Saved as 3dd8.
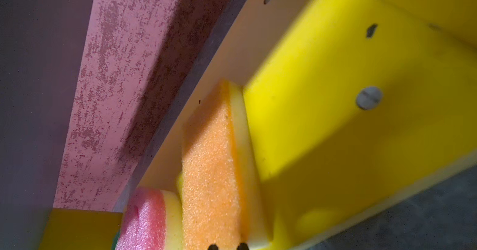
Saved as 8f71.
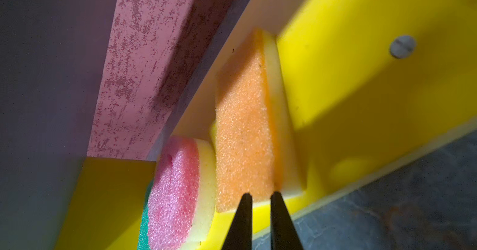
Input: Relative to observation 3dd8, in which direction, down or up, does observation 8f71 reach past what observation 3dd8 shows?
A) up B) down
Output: B
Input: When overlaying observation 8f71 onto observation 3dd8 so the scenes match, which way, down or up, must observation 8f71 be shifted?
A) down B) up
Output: A
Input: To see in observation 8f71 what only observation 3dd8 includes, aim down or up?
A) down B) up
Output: B
